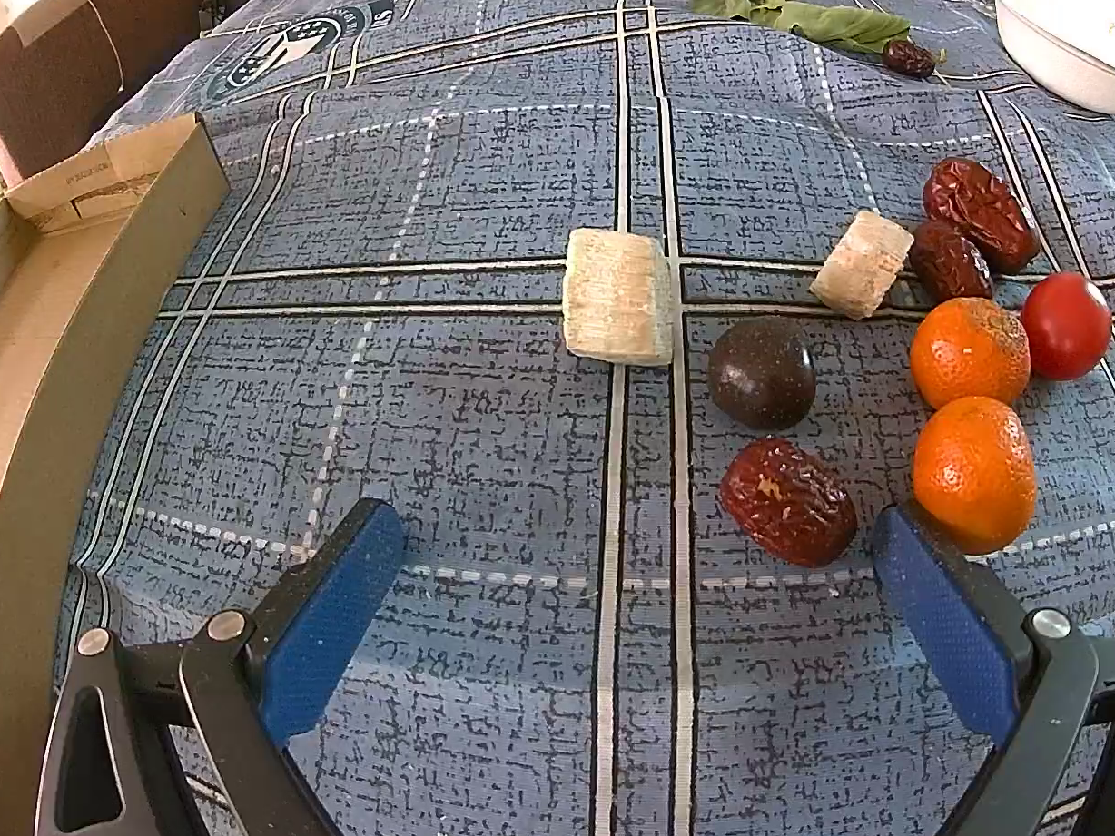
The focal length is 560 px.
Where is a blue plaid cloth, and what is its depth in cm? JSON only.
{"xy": [588, 698], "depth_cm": 9.1}
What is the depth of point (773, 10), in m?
0.24
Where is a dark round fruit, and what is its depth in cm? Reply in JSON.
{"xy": [760, 366], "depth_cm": 11.9}
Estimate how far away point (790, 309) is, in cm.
14.8
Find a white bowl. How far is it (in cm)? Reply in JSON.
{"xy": [1068, 43], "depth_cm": 20.0}
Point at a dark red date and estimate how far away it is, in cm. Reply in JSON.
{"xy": [967, 194], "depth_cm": 15.3}
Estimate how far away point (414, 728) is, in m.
0.09
